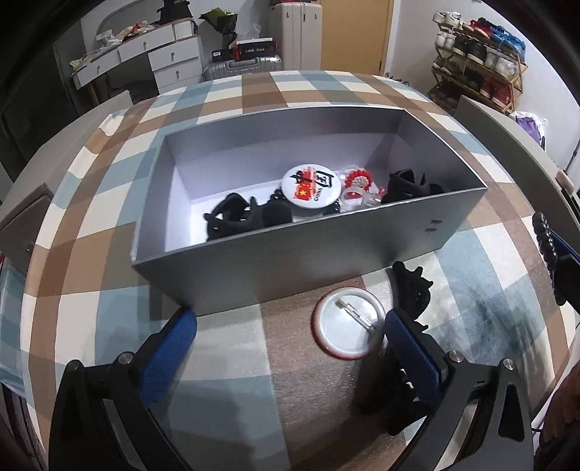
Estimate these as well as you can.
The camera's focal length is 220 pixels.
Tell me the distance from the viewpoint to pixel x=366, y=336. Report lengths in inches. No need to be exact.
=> roughly 4 inches
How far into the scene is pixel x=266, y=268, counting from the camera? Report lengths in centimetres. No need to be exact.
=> roughly 9 centimetres
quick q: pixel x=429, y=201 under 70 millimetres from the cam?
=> no
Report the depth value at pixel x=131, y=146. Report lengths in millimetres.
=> roughly 234 millimetres
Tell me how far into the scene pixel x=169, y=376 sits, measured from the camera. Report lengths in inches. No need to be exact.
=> roughly 3 inches
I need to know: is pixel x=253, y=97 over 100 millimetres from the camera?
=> yes
